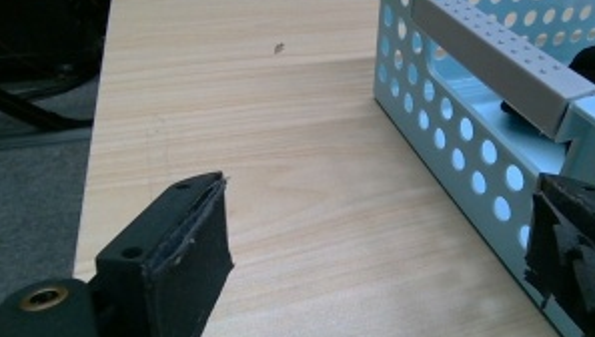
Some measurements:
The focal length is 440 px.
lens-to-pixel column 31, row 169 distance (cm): 120.7
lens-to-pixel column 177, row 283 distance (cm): 7.4
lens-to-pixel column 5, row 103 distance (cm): 124.0
